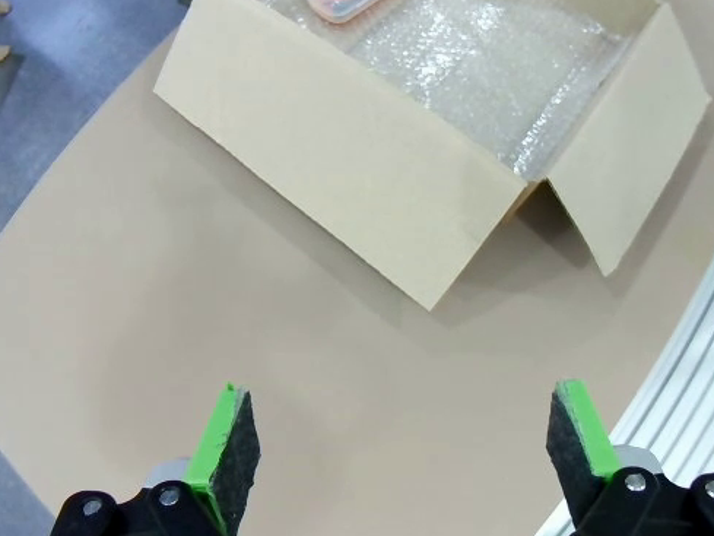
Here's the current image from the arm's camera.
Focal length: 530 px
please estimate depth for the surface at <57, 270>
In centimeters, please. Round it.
about 47 centimeters
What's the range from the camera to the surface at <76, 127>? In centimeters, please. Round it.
about 143 centimeters
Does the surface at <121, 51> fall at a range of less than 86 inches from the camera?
yes
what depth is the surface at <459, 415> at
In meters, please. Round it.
about 0.43 meters
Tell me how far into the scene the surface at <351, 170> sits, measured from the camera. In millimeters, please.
about 414 millimeters
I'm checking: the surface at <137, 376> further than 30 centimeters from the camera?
yes
